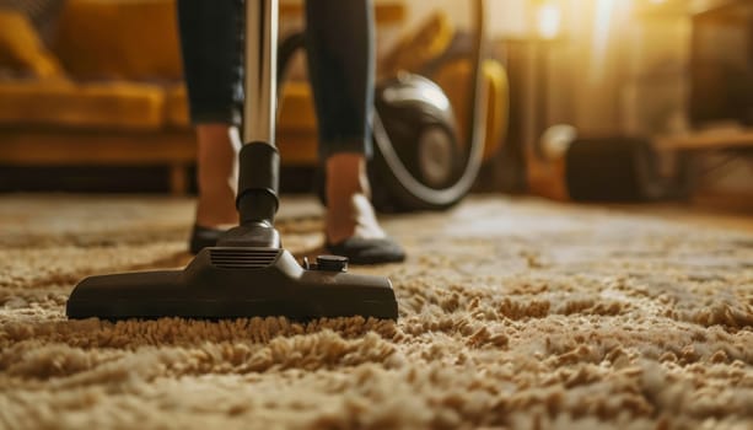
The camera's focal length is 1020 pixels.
Question: Guess how far the black shoe near (369, 251) is from the lens. Roughly is fine.
Answer: Approximately 4 ft.

